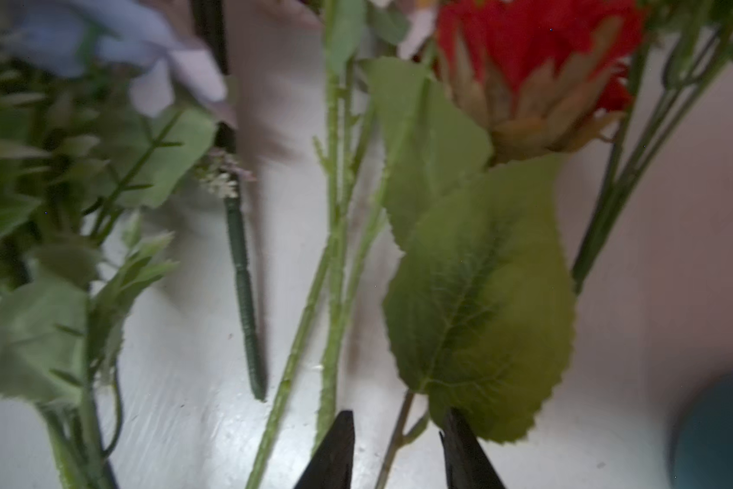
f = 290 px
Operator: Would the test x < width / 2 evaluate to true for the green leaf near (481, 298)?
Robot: no
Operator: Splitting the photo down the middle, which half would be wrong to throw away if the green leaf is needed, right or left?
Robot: right
